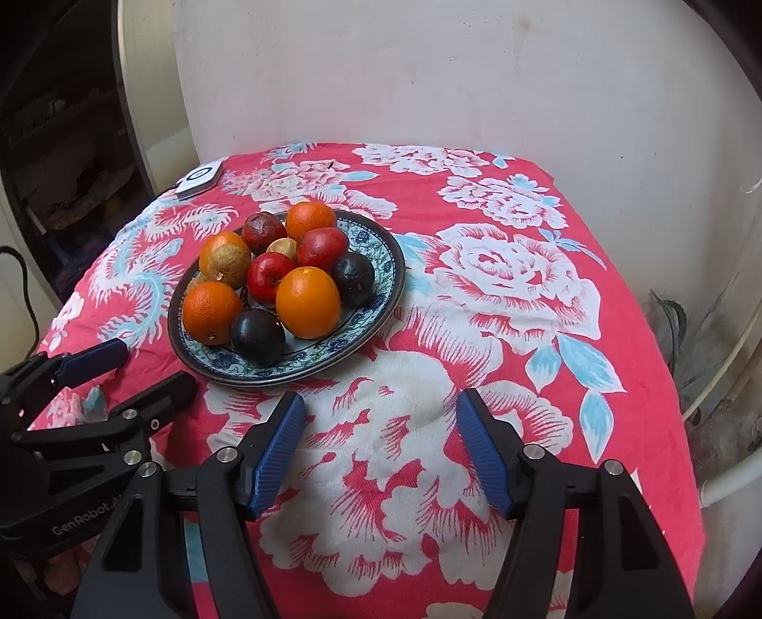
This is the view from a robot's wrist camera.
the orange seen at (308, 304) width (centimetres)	3.0
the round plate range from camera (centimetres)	13.1
